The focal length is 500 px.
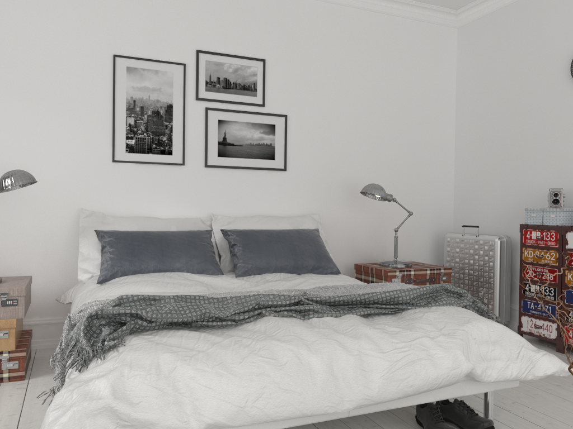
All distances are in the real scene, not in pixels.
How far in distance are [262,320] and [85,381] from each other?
791 mm

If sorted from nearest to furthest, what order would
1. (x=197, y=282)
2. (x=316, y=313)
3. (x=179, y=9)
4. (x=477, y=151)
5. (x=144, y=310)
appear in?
(x=144, y=310)
(x=316, y=313)
(x=197, y=282)
(x=179, y=9)
(x=477, y=151)

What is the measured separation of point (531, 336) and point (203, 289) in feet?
9.23

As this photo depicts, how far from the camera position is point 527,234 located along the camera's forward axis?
3911 mm

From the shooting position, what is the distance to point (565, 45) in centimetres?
394

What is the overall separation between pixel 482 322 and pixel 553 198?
1.96 meters

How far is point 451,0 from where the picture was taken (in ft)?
15.4

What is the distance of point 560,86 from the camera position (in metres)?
3.98

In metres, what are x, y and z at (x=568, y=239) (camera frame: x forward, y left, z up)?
(3.59, -2.04, -0.18)

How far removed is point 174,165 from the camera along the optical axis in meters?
3.94

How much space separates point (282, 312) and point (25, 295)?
5.34ft

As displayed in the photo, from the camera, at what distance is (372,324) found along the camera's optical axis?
2.26m

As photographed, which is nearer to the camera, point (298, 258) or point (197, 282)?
point (197, 282)

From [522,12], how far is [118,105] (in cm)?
350

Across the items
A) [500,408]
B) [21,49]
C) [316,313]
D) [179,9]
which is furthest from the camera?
[179,9]

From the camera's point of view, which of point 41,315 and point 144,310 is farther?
point 41,315

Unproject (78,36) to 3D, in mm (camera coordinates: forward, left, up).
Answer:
(3644, 1531, 1309)

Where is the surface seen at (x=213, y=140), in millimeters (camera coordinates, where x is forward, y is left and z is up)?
(4057, 597, 606)

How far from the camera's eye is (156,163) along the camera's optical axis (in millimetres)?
3874

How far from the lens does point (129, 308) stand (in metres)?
2.03

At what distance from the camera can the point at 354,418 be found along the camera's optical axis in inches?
96.7

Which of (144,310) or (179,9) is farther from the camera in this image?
(179,9)

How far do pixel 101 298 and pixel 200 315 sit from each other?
919 mm
